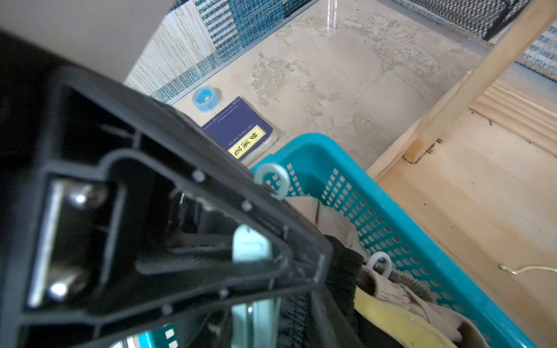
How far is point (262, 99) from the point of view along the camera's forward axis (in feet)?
1.31

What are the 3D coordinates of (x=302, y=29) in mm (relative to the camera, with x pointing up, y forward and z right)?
(311, 456, 62)

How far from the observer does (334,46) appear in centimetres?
41.7

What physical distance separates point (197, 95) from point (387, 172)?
390 mm

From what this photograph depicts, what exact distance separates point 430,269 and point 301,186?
15.7cm

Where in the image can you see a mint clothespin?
(250,247)

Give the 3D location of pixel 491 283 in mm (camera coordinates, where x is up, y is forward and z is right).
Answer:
(-119, 226, 250)

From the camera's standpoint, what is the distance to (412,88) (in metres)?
0.34

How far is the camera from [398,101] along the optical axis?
1.117 feet

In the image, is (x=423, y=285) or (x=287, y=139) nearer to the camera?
(x=423, y=285)

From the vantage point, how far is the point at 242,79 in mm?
431

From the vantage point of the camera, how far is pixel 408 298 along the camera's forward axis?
0.16m

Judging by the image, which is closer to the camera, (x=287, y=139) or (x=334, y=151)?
(x=334, y=151)

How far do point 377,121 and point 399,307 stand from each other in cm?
27.4

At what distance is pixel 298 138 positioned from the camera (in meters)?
0.23

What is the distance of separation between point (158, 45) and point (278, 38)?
0.869ft

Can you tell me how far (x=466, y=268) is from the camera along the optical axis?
236 millimetres

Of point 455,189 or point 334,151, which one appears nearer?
point 334,151
